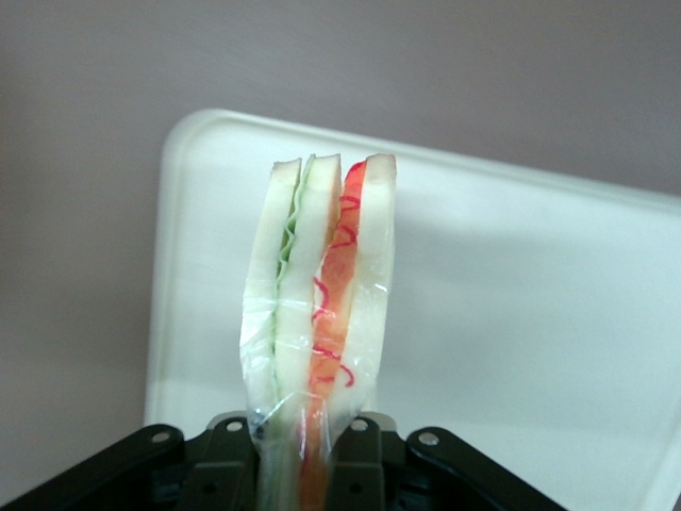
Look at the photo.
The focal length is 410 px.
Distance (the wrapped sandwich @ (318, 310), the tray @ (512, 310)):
19 cm
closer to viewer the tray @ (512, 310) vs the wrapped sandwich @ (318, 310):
the wrapped sandwich
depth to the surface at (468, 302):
27 cm
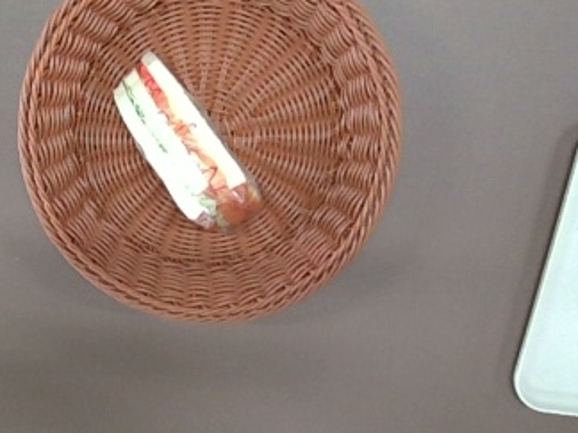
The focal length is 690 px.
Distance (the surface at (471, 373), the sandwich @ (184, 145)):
34 cm
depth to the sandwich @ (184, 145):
49 cm
